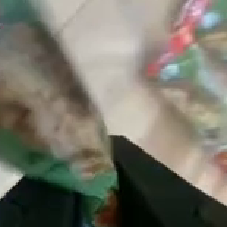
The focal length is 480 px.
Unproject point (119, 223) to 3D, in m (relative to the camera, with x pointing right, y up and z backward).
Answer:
(0.001, -0.020, -0.089)

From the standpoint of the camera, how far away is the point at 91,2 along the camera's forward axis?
0.28m

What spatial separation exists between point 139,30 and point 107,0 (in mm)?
31

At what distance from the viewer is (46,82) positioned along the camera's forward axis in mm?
78

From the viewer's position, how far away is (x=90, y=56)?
0.28 meters

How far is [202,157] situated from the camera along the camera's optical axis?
34.5cm

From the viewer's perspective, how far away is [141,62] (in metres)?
0.30

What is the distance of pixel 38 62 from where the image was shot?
78mm

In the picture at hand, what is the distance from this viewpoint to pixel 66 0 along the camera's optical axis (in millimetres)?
263

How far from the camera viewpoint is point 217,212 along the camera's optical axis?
0.07 m

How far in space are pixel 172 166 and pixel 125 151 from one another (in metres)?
0.23

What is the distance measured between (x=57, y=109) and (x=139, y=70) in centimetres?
22.6

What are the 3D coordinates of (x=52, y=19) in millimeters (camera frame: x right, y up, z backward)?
(-34, 52, -257)

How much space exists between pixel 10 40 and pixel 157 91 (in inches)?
9.45

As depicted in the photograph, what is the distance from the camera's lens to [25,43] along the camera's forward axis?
0.08 meters

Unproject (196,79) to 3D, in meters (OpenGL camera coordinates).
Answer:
(0.053, 0.023, -0.318)

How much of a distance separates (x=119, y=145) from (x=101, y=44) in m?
0.19
